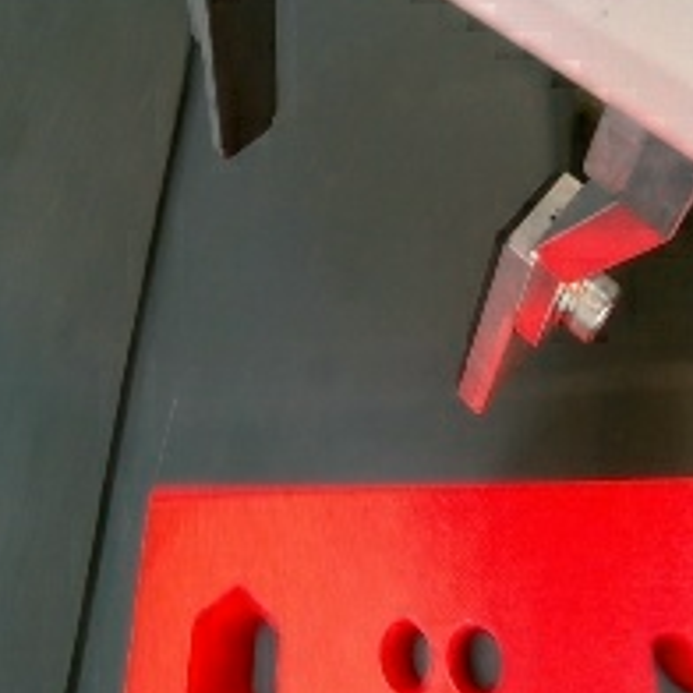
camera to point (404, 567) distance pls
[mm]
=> 171 mm
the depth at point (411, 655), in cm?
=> 18.4 cm
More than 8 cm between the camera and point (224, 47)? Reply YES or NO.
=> YES
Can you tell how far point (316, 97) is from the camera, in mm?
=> 300 mm
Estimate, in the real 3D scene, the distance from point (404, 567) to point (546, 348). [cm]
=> 9.8 cm
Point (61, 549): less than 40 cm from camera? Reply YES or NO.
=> YES
